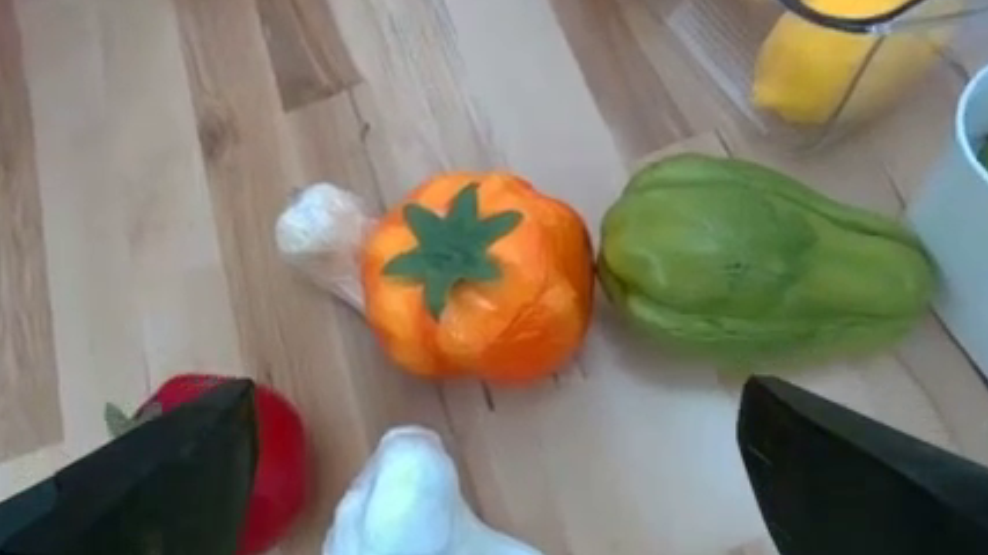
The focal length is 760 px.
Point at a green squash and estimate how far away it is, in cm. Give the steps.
Location: (764, 262)
Edge pixels: (607, 211), (910, 326)
Apparent span = √((910 - 607)² + (326 - 211)²) = 324 px
Physical span ≈ 10.0 cm
Depth = focal length · physical span / apparent span = 760 · 10.0 / 324 = 23.5 cm
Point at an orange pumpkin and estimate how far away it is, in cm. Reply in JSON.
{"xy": [477, 280], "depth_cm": 23.6}
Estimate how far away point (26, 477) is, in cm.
32.4
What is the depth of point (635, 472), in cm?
26.8
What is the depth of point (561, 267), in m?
0.242
